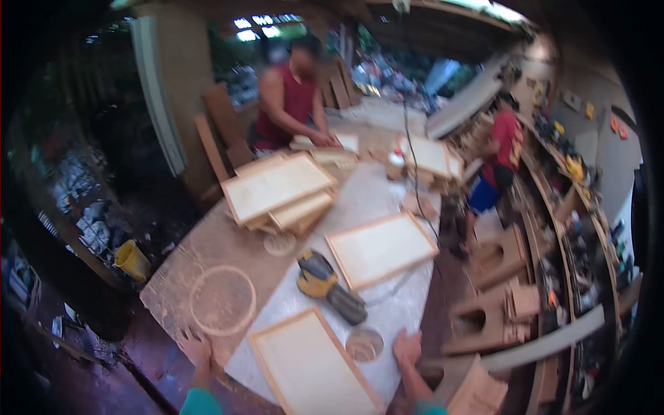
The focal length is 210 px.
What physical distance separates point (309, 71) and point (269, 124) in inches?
16.77

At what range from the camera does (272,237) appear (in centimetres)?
81.6

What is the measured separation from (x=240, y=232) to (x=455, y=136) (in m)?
3.001

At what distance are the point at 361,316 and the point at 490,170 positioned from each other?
5.021 ft

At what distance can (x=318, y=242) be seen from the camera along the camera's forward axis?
0.781m

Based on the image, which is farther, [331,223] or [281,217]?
[331,223]

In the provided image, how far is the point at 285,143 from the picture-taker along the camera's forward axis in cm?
120.7

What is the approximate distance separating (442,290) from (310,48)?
6.320 ft

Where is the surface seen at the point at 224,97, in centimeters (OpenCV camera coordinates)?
(-85.7, -104.2, 149.0)

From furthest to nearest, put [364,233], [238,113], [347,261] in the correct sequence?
[238,113], [364,233], [347,261]

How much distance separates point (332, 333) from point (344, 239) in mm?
353

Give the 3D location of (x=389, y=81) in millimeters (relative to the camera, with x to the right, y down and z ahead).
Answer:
(2295, -4775, 6073)

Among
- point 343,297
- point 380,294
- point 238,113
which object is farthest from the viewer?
point 238,113

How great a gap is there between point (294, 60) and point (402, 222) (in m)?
1.095

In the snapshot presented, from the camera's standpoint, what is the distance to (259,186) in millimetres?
745

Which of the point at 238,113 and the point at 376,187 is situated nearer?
the point at 376,187

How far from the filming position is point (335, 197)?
0.846m

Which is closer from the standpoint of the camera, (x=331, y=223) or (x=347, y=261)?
(x=347, y=261)

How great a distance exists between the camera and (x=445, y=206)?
5.484 ft

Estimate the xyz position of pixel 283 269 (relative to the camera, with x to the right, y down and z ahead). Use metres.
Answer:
(-0.141, 0.180, 0.726)

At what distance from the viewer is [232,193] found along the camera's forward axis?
0.726m

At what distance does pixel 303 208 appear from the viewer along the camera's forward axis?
73.0cm

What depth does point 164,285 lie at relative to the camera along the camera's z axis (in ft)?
2.061
